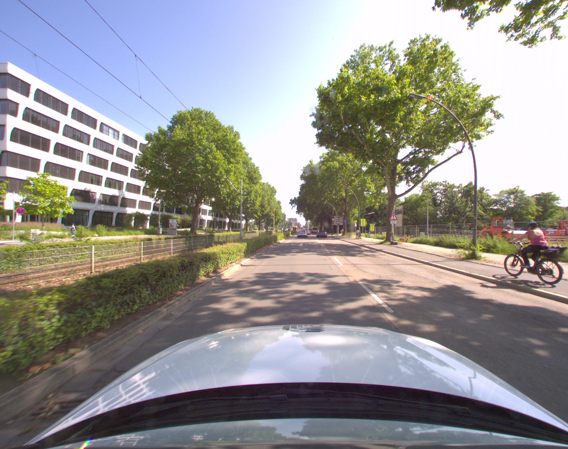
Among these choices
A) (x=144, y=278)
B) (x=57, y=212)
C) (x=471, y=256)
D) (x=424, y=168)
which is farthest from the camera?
(x=57, y=212)

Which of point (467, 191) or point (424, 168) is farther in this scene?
point (467, 191)

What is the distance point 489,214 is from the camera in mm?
45063

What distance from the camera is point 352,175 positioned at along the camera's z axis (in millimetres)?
44590

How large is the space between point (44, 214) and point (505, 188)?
7760cm

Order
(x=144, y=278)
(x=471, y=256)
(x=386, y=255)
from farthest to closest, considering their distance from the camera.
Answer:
1. (x=386, y=255)
2. (x=471, y=256)
3. (x=144, y=278)

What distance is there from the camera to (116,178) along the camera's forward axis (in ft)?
186

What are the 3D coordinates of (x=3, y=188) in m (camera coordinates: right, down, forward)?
(-31.61, -4.01, 30.87)

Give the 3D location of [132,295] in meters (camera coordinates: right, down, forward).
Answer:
(-2.53, 1.18, 4.41)

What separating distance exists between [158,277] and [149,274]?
33 cm

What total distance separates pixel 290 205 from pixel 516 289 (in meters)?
72.2

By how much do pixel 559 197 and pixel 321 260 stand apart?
219ft

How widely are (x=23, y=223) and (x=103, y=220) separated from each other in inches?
767

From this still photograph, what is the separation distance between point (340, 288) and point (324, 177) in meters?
44.8

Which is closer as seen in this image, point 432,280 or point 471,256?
point 432,280

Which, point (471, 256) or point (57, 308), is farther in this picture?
point (471, 256)

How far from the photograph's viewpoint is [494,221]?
26.5 meters

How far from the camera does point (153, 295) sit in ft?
16.4

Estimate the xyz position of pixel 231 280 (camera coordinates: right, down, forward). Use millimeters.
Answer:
(-1546, 1645, 7621)

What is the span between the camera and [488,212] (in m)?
49.2

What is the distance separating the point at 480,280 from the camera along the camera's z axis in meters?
7.47

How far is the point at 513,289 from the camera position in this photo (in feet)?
20.7

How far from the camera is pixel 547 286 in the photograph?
6.12m
